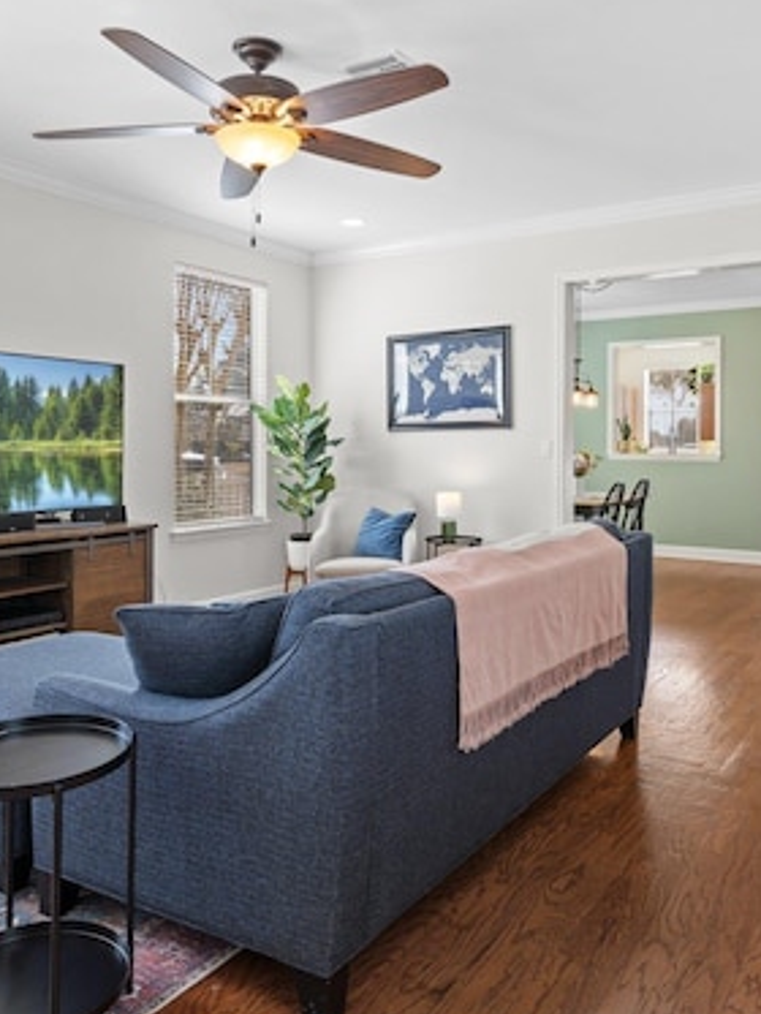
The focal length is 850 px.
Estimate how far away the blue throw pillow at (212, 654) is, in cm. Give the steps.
Endpoints: (116, 621), (284, 610)
Actual size ~ 38.2 cm
Size in pixels = sqrt((284 - 116)**2 + (621 - 610)**2) = 168 px
Distance = focal length * actual size / size in pixels = 850 * 38.2 / 168 = 193.3 cm
